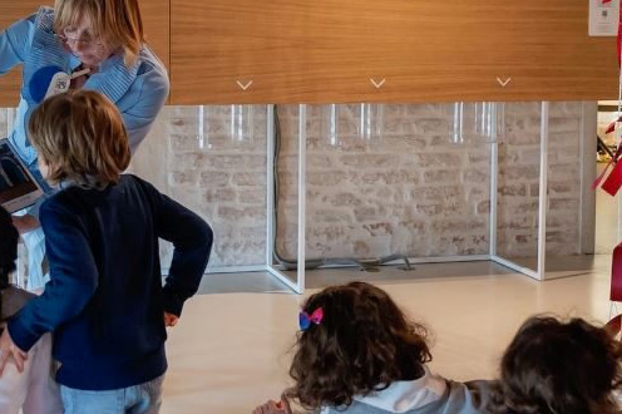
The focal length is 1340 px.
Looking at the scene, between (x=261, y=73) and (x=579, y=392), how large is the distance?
329 centimetres

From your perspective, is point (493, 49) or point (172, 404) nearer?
point (172, 404)

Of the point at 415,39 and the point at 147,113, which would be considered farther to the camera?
the point at 415,39

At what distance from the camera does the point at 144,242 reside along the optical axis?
3.08 meters

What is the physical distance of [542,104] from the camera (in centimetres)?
636

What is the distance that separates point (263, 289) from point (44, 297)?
299 centimetres

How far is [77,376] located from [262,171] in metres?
3.27

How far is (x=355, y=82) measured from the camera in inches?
222

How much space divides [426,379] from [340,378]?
228 mm

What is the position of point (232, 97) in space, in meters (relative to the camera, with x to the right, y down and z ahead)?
(-0.32, -0.45, 5.45)

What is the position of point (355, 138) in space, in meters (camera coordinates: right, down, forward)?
(0.21, -0.32, 6.39)

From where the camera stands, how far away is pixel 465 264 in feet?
21.5

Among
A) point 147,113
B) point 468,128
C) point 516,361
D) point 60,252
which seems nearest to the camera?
point 516,361

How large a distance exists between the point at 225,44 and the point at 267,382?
5.19 ft

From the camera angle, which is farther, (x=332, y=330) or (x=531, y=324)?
(x=332, y=330)

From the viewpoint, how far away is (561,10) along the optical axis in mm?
5911

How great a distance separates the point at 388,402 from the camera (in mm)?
3150

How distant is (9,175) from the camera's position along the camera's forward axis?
3654 millimetres

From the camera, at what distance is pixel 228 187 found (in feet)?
20.4

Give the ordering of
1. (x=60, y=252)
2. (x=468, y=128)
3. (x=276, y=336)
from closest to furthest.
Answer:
(x=60, y=252), (x=276, y=336), (x=468, y=128)

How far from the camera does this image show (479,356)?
15.8 ft

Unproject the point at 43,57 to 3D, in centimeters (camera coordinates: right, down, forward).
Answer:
(-73, -41, 365)

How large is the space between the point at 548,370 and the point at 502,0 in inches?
143
